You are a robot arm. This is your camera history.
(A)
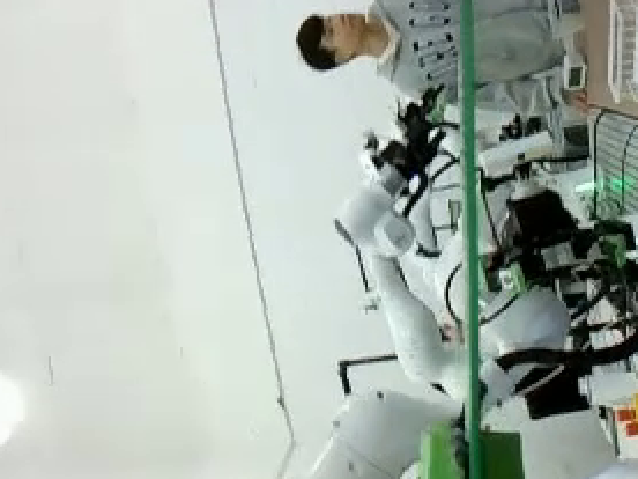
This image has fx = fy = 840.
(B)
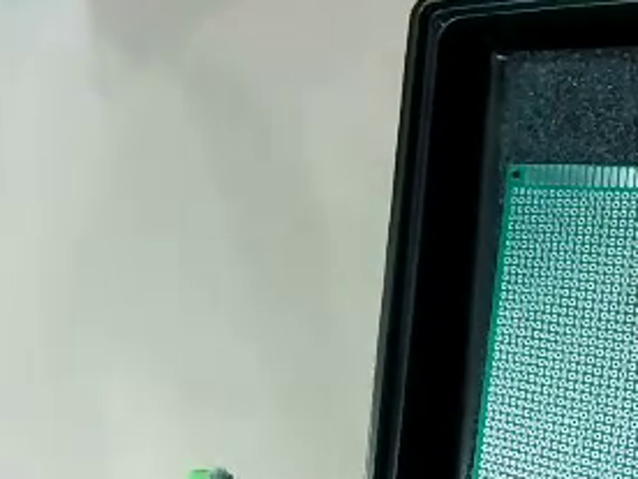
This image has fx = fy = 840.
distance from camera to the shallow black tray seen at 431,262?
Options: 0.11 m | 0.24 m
0.24 m

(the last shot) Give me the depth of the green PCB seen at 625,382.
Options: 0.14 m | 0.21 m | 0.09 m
0.21 m

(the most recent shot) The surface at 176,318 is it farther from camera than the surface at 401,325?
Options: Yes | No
Yes

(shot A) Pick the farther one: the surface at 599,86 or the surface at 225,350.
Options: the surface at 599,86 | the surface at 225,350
the surface at 225,350

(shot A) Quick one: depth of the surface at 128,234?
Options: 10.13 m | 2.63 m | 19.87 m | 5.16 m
5.16 m

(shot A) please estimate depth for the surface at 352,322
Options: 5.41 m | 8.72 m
5.41 m

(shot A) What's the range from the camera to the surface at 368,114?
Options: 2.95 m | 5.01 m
5.01 m

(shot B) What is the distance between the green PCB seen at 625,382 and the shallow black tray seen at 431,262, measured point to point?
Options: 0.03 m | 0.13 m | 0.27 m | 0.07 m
0.07 m

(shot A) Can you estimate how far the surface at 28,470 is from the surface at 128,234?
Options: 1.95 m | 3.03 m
1.95 m

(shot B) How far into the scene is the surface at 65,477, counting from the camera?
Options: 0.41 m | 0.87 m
0.41 m

